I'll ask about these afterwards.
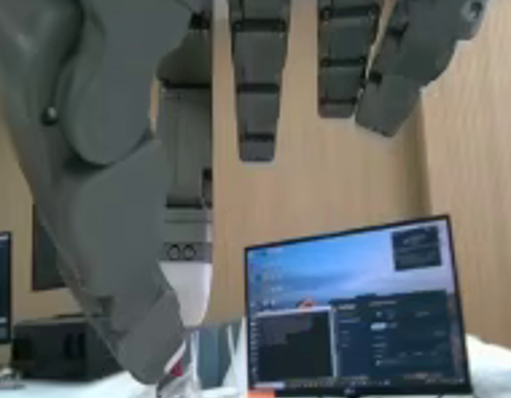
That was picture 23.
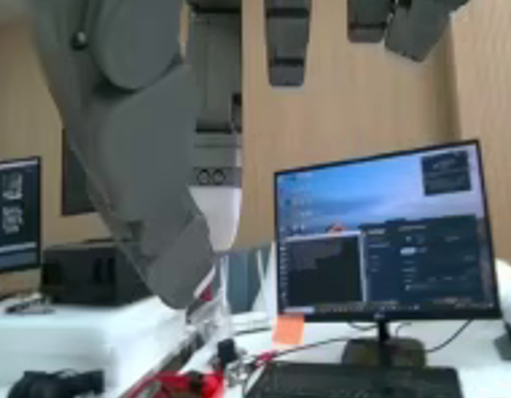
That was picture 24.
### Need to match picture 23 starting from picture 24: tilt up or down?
Up

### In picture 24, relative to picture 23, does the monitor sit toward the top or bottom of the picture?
Top

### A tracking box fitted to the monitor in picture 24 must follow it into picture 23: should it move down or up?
Down

